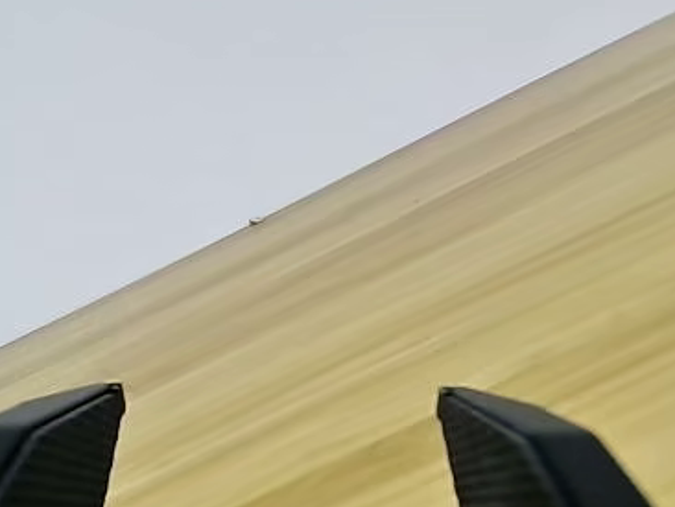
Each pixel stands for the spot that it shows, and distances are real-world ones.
Euclidean distance point 255,69 to point 63,78: 20.5 cm
depth to point 611,89: 65.6 cm
camera depth of point 17,264: 63.2 cm
farther item, point 255,69 vs point 227,469: point 255,69
relative depth point 183,176 wrt point 408,318: 27.7 cm
point 63,78 depth (from camera): 59.7 cm
